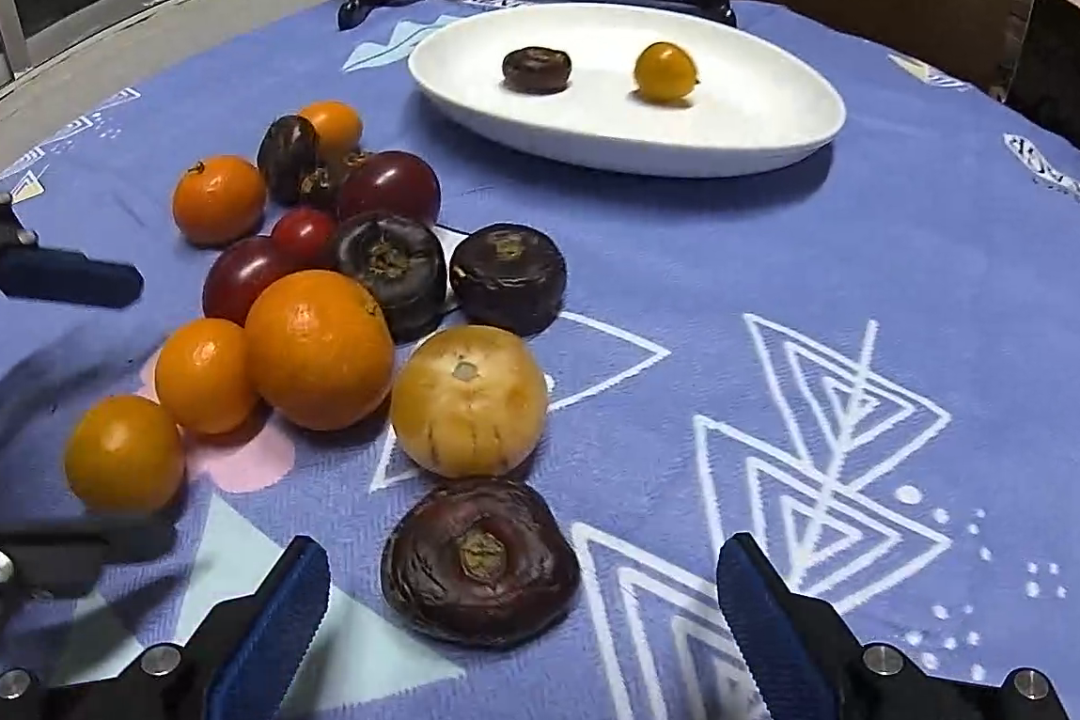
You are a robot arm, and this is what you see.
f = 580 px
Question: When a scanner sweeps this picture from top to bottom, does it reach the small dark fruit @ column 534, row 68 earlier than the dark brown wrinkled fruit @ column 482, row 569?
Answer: Yes

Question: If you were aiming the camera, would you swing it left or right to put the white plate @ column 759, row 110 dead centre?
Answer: Right

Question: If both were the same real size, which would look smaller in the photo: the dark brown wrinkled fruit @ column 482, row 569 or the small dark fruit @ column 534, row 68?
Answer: The small dark fruit

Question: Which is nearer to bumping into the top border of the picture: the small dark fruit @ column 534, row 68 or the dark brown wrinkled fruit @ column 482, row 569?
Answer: The small dark fruit

